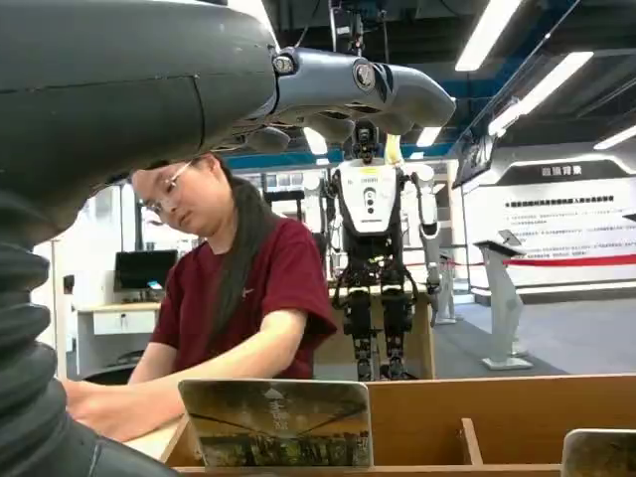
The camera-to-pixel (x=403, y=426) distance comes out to 5.9 in.
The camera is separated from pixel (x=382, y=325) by 87.3 in.
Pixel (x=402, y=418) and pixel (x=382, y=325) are 83.7 in apart.
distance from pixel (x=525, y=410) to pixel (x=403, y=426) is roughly 1.7 in
